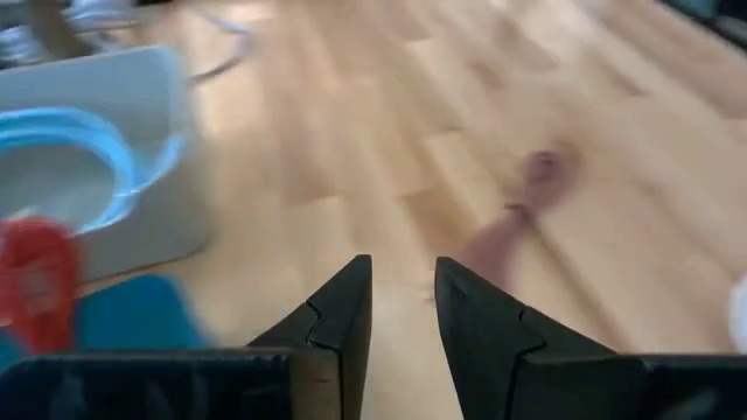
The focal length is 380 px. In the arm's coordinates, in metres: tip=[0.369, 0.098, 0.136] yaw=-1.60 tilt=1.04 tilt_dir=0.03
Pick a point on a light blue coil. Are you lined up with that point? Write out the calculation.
Light blue coil: pixel (71, 127)
Spot straight below the gripper: (417, 397)
Error right in the picture ≈ -0.247 m
Error up in the picture ≈ 0.173 m
Picture right, in the arm's axes = (cos(yaw), sin(yaw)) = (cos(-1.60), sin(-1.60)) = (-0.029, -1.000)
Picture up, in the arm's axes = (-sin(yaw), cos(yaw)) = (1.000, -0.029)
Move = error right × picture right + error up × picture up = -0.247 × (-0.029, -1.000) + 0.173 × (1.000, -0.029) = (0.180, 0.242) m
New position = tip + move = (0.369, 0.098) + (0.180, 0.242) = (0.549, 0.340) m
Length of the move = √(0.180² + 0.242²) = 0.302 m
Lined up (within 0.02 m)? 0.302 ≥ 0.02, so no
